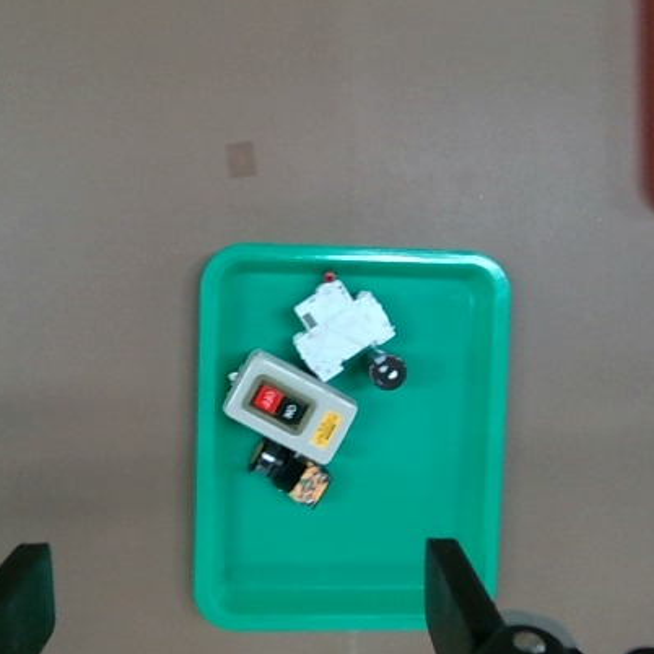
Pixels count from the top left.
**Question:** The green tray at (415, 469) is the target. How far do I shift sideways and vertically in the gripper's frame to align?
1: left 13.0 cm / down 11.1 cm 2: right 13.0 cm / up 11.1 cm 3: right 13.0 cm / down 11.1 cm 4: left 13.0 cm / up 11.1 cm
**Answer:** 3

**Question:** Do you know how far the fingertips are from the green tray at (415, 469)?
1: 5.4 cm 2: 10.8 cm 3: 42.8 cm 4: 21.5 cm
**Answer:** 3

